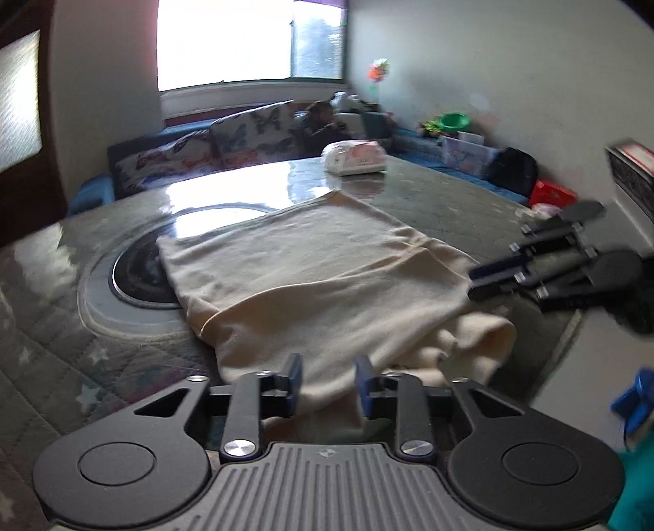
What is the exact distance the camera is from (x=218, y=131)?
1669 mm

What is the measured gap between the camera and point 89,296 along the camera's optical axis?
0.865 feet

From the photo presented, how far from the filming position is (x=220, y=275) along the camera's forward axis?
29.5 cm

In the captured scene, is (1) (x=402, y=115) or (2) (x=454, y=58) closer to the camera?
(2) (x=454, y=58)

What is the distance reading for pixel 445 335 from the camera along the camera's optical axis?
19.9 centimetres

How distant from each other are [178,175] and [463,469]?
6.055ft

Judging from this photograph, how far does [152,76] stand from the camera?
1.365m

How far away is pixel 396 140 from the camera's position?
2.452 m

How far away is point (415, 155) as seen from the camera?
2.334 meters

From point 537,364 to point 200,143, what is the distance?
1.985m

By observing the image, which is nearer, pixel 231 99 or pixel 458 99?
pixel 458 99

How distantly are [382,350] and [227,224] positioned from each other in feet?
1.007

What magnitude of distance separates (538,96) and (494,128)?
0.484 meters

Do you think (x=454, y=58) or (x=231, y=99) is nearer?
(x=454, y=58)

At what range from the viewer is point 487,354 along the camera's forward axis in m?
0.189

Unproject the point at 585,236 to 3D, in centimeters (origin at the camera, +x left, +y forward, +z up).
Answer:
(-20.7, 17.6, 4.1)

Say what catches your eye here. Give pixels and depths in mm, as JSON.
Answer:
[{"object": "seated person", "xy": [323, 123], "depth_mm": 1924}, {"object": "round dark inset", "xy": [131, 278], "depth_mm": 296}, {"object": "cream garment", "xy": [319, 266], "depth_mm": 307}, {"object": "butterfly-print sofa", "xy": [245, 135], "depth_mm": 1757}, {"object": "wrapped tissue pack", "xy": [356, 157], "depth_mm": 599}]

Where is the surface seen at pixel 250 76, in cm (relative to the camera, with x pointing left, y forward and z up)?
(75.5, 234.7, 204.1)
